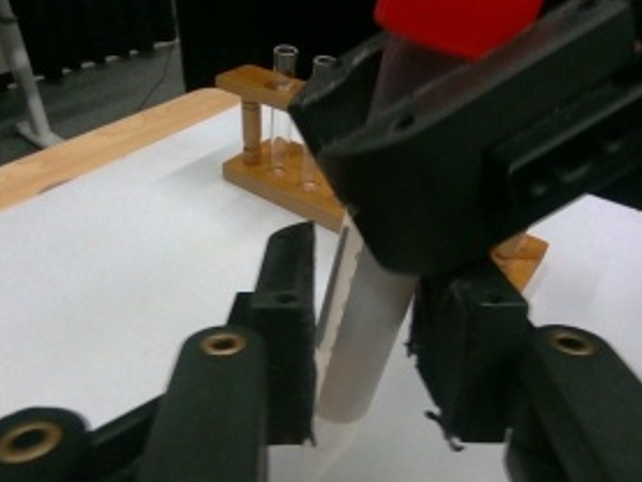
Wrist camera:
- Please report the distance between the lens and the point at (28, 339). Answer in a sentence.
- The depth is 26.9 centimetres.
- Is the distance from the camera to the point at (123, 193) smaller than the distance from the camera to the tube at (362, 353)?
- nope
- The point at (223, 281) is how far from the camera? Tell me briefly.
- Estimated at 31.4 centimetres.
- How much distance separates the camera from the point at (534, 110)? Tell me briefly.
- Looks like 6.2 centimetres.
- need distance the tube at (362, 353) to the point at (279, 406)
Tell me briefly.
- Best guess: 2.2 centimetres.
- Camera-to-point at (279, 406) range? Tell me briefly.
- 8.0 centimetres.
